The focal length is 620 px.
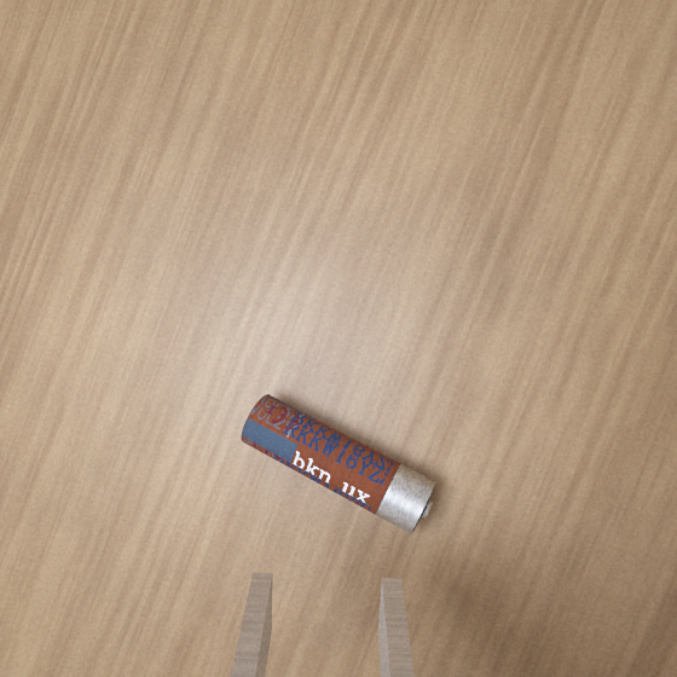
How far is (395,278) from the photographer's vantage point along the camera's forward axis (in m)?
0.167

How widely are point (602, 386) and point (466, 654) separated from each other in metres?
0.077

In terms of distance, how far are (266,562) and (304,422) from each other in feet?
0.143

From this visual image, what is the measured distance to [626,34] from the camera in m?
0.158

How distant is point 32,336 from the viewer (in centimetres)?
18.9

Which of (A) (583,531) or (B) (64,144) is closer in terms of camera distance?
(A) (583,531)

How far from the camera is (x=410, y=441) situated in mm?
165

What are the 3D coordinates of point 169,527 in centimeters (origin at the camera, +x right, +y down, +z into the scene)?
(-4.8, 5.4, 17.7)

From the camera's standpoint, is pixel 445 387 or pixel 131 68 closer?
pixel 445 387

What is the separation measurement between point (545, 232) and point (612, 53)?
48 mm

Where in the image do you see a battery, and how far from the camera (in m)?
[339, 463], 0.154 m

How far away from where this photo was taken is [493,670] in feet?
0.518

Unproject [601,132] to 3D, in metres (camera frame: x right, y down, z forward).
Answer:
(0.067, -0.053, 0.158)

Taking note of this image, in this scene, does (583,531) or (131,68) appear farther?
(131,68)

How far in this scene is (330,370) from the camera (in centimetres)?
17.0

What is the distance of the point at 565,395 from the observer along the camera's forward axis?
15.7 cm

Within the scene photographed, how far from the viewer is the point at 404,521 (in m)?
0.151

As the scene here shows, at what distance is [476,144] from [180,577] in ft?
0.475
